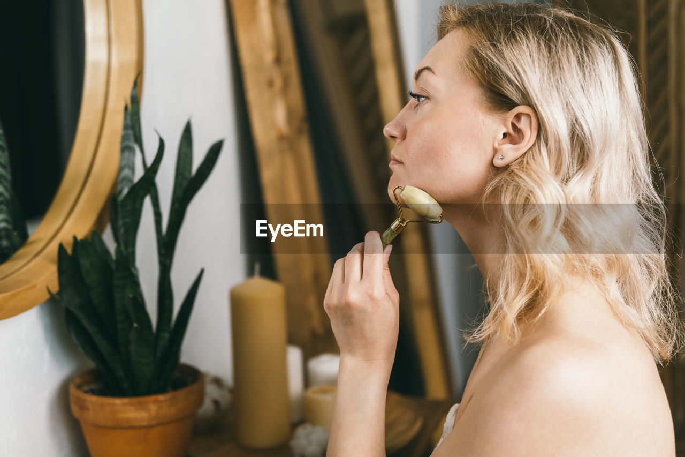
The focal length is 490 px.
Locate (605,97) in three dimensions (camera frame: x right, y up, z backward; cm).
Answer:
(30, 15, -56)

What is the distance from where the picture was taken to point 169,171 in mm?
985

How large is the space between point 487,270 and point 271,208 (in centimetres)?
56

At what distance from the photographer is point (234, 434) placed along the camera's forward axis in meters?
0.91

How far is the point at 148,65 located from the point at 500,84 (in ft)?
2.38

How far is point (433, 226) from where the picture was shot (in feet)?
4.30

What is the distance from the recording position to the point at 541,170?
547 millimetres

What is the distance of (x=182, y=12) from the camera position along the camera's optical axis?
103cm

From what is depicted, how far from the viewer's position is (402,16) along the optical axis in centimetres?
127

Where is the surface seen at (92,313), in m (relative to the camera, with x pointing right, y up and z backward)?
(-0.36, -0.12, -0.72)

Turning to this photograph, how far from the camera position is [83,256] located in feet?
2.27

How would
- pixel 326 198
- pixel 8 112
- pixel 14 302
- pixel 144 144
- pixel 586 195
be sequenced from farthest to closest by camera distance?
1. pixel 326 198
2. pixel 144 144
3. pixel 8 112
4. pixel 14 302
5. pixel 586 195

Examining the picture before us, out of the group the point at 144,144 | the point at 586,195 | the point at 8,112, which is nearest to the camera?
the point at 586,195

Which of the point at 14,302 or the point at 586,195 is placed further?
the point at 14,302

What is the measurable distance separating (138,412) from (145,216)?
401mm

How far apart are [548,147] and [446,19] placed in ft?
0.85

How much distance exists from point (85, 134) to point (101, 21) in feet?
0.69

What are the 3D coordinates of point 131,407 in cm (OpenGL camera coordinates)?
(-29, -25, -68)

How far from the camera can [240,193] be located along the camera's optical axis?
3.67 ft

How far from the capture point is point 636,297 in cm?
62

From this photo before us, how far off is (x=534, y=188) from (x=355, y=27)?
77 centimetres

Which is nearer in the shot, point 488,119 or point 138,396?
point 488,119
